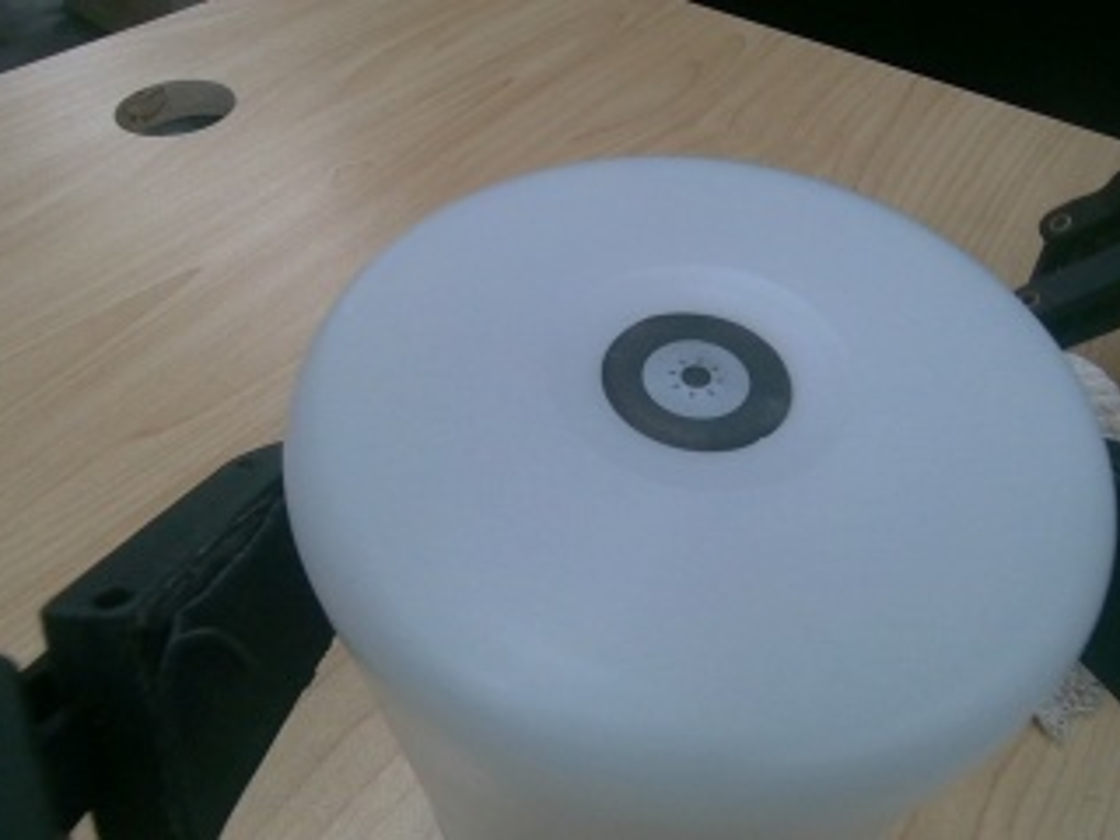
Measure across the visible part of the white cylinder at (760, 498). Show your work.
True span ≈ 6.3 cm
Opposite edges: (292, 498), (1111, 498)
Span in pixels = 1111 − 292 = 819 px
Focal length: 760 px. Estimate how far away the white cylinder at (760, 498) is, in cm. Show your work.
Distance = focal length × true span / span in pixels = 760 × 6.3 / 819 = 5.8 cm
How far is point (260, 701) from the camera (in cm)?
7.6
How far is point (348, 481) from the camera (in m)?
0.056
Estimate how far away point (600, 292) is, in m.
0.068
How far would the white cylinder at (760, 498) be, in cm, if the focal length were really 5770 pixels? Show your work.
Distance = focal length × true span / span in pixels = 5770 × 6.3 / 819 = 44.4 cm
